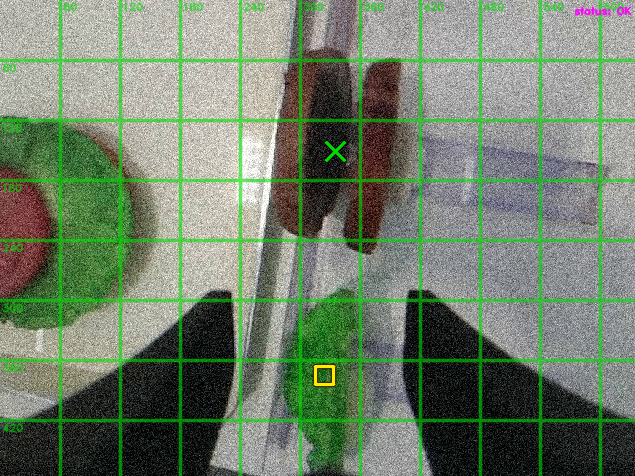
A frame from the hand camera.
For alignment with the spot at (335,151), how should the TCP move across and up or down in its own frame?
right: 0.9 cm, then up: 1.1 cm

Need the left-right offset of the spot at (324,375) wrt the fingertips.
right: 0.3 cm

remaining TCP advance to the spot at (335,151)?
13.9 cm

